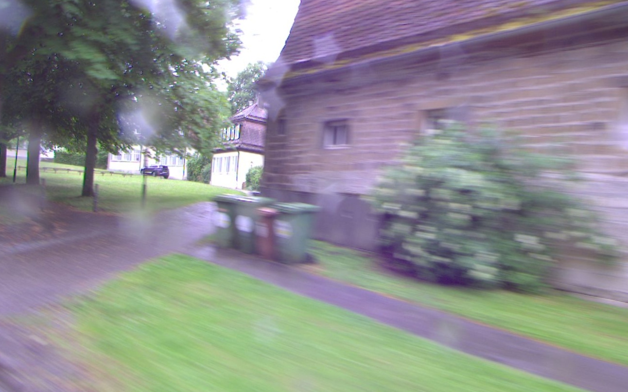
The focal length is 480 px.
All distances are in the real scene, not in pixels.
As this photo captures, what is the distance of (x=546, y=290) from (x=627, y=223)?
156 centimetres

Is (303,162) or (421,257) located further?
(303,162)

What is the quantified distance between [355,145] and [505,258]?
5.25 m

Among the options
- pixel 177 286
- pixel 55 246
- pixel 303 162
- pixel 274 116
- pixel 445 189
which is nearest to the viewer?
pixel 177 286

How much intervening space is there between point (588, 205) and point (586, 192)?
305 mm

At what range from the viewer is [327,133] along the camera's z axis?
12.7 meters

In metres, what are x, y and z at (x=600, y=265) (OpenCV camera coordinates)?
(4.52, 1.06, 7.18)

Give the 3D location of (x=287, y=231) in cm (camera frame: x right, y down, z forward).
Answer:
(-46, 61, 854)

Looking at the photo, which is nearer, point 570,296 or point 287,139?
point 570,296

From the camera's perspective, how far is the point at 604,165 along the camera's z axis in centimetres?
726

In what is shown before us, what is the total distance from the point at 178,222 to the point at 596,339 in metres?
11.6

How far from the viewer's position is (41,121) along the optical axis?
91.7 feet

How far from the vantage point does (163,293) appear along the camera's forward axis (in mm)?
6651

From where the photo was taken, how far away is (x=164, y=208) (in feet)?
56.3

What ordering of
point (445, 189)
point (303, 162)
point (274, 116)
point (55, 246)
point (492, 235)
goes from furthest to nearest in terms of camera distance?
point (274, 116), point (303, 162), point (55, 246), point (445, 189), point (492, 235)

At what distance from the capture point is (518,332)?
17.6 feet

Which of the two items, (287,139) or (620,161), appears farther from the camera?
(287,139)

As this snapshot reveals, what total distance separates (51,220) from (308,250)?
831cm

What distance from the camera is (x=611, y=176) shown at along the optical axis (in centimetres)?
717

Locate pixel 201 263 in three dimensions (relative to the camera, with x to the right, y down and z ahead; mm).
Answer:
(-1925, 1124, 8410)

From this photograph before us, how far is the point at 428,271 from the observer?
25.0 ft

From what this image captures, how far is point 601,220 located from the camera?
6.96m

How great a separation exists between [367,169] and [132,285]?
236 inches
